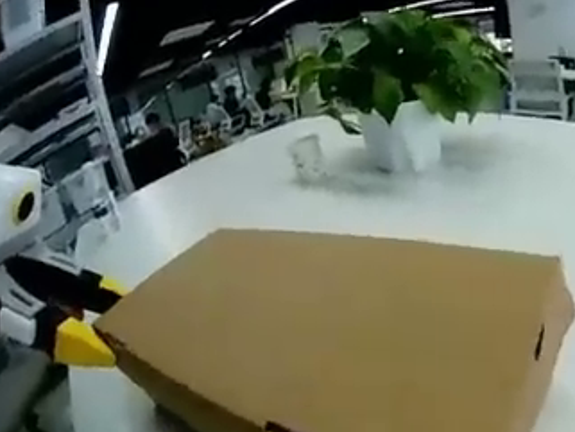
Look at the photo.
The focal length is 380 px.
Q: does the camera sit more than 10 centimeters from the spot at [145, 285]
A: Yes
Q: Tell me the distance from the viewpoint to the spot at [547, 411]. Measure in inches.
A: 6.6 inches
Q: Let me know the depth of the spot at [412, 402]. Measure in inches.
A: 4.3 inches
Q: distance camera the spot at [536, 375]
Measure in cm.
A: 11.1 centimeters
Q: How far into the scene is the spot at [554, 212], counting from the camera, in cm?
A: 38.7 centimeters
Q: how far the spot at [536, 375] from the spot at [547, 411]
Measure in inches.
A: 4.0 inches
